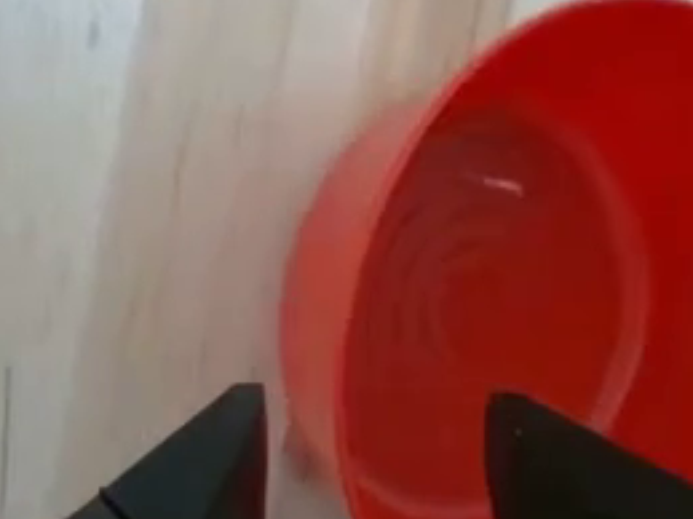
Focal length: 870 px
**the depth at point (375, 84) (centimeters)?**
17.6 cm.

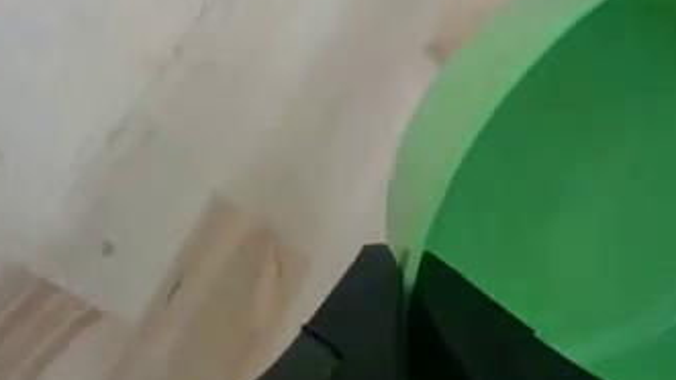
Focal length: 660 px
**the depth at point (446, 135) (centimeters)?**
10.8 cm.

